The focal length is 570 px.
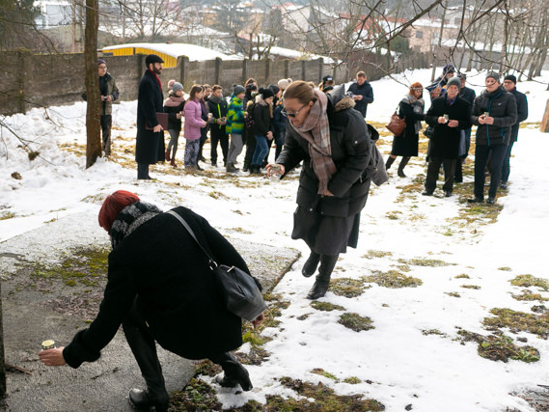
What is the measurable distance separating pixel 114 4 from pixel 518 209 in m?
6.71

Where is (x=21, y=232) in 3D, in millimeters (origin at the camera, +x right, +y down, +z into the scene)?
(-2854, 296, 6193)

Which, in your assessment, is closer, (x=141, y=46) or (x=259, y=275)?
(x=259, y=275)

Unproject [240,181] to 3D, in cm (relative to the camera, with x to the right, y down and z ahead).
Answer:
(-66, -47, 1098)

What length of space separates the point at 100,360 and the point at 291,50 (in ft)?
136

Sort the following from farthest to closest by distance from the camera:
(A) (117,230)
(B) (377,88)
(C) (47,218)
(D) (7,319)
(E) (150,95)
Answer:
(B) (377,88)
(E) (150,95)
(C) (47,218)
(D) (7,319)
(A) (117,230)

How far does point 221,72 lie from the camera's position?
2398 centimetres

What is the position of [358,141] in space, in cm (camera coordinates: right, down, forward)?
(67, -52, 463)

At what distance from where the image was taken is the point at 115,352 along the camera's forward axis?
12.7 ft

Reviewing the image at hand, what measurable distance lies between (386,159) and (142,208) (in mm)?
10861

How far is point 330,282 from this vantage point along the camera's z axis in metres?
5.72

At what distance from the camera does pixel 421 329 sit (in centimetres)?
464

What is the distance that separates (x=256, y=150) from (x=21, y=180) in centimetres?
467

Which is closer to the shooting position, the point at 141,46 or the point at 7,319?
the point at 7,319

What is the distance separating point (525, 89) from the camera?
1350 inches

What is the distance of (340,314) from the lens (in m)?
4.90

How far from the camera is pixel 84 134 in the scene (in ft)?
45.1

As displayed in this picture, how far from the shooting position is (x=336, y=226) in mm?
4921

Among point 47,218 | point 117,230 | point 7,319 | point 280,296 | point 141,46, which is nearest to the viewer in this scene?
point 117,230

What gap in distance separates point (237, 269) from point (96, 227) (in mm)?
3854

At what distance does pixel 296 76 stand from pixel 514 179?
22.0 metres

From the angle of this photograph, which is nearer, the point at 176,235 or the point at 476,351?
the point at 176,235

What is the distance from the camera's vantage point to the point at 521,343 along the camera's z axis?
451 cm
